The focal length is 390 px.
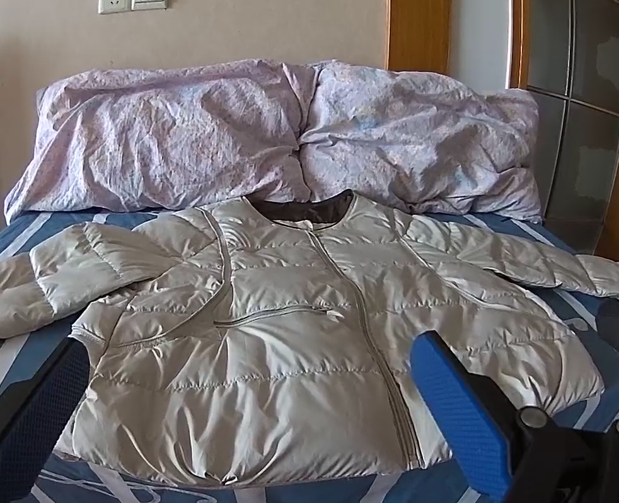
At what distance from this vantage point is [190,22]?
2.427 feet

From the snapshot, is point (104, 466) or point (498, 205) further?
point (498, 205)

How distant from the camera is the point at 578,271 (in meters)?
0.58

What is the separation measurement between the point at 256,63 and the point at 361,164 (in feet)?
0.98

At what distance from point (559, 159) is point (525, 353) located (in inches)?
53.12

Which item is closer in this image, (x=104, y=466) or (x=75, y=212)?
(x=104, y=466)

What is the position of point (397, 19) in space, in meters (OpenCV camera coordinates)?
(0.225, -0.533, 0.778)

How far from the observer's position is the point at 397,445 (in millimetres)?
281

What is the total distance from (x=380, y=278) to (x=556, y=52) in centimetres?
134.2

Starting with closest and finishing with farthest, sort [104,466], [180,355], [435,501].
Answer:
[104,466], [180,355], [435,501]

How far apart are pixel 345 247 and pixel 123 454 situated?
17.83 inches

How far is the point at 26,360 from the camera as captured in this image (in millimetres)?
323

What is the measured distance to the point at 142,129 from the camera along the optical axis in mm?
679

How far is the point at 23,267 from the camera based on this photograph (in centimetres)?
43.7

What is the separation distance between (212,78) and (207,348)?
1.946ft

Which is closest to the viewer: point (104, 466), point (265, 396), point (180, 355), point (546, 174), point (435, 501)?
point (104, 466)

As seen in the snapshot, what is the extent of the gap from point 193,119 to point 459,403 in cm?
72.3

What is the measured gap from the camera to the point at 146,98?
0.70m

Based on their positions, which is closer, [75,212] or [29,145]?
[75,212]

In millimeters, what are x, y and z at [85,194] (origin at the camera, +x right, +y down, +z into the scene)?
(-430, -107, 654)

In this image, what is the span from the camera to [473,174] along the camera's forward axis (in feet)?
2.66

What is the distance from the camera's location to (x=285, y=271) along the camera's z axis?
47.2 cm

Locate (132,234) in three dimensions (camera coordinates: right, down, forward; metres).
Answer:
(-0.273, -0.025, 0.558)
